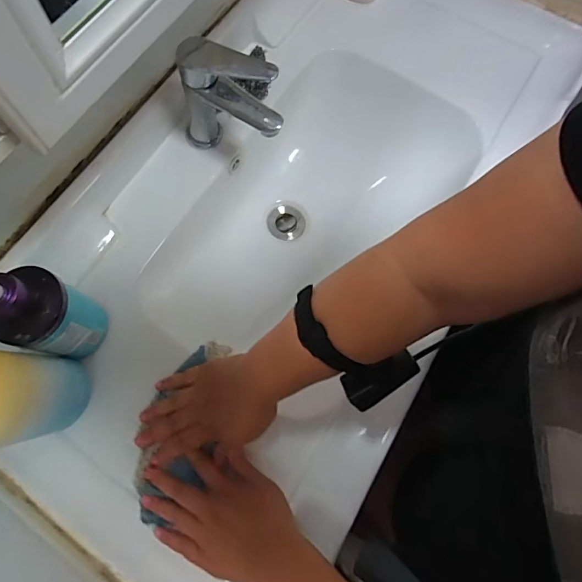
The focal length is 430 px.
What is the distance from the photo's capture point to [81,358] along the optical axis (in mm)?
476

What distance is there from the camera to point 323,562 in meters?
0.390

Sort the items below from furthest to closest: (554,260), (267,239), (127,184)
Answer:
(267,239) → (127,184) → (554,260)

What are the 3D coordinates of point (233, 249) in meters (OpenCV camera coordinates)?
(-0.091, -0.068, 0.666)

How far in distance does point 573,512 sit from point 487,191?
18.0 cm

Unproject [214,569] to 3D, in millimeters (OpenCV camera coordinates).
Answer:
(-74, 247, 434)

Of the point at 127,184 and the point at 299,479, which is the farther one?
the point at 127,184

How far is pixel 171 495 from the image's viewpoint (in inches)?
18.12

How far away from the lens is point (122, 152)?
51.8 cm

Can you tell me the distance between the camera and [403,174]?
62.8 centimetres

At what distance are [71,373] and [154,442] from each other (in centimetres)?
11.3

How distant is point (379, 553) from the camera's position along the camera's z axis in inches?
14.52

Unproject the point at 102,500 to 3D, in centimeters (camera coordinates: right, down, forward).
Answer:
(-19.7, 21.1, 46.6)

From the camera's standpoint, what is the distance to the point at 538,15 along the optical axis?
25.61 inches

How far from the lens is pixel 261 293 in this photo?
2.281 ft

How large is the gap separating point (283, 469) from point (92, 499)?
19.8 centimetres

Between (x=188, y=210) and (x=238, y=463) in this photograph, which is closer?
(x=238, y=463)

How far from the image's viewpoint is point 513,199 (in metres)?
0.262

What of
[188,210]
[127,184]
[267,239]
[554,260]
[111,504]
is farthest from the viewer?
[267,239]

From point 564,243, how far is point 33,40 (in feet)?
0.988

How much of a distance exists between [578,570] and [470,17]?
2.278 feet

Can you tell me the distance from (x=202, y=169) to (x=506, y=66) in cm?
47.3

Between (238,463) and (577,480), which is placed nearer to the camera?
(577,480)
